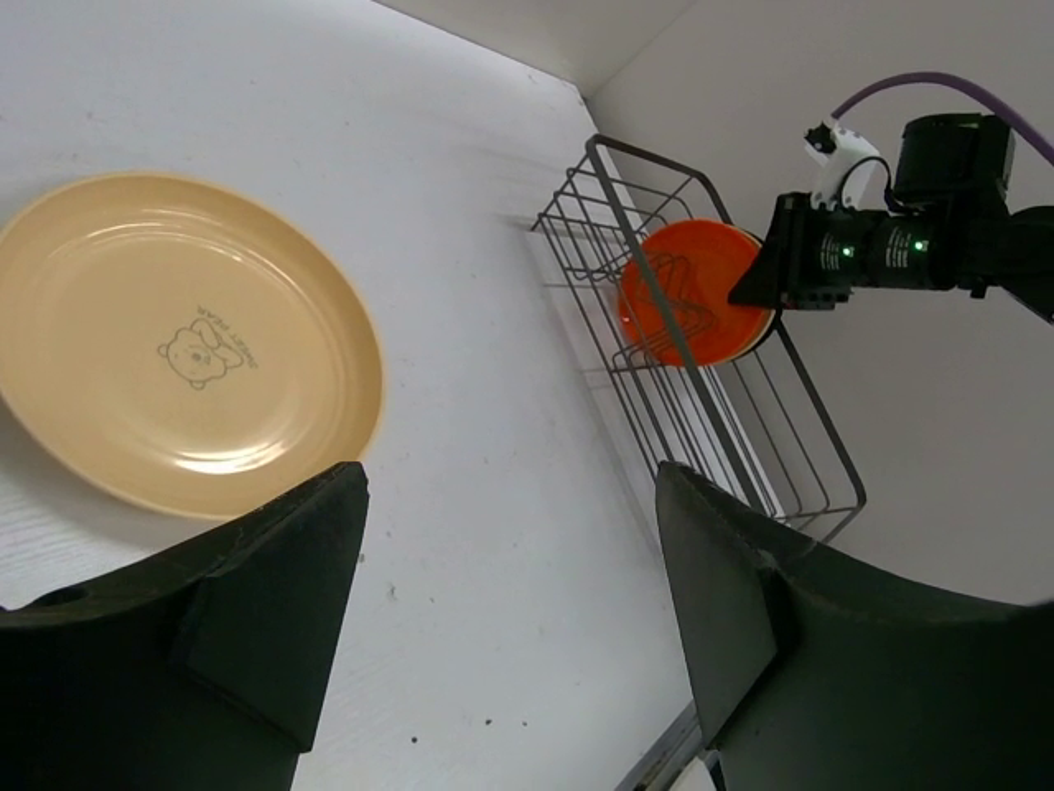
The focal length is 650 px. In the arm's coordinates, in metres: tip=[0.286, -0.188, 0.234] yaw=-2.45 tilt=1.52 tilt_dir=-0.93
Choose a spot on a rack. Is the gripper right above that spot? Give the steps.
Rack: at (725, 447)
Where the gripper would land: (182, 657)
Error right in the picture ≈ 0.318 m
Error up in the picture ≈ 0.188 m
Picture right, in the arm's axes = (cos(yaw), sin(yaw)) = (cos(-2.45), sin(-2.45)) = (-0.770, -0.638)
Picture up, in the arm's axes = (-sin(yaw), cos(yaw)) = (0.638, -0.770)
Move = error right · picture right + error up · picture up = 0.318 · (-0.770, -0.638) + 0.188 · (0.638, -0.770) = (-0.125, -0.348) m
Target = tip + move = (0.286, -0.188) + (-0.125, -0.348) = (0.161, -0.536) m
Distance to move = √((-0.125)² + (-0.348)²) = 0.370 m
Lined up (within 0.02 m)? 0.370 ≥ 0.02, so no
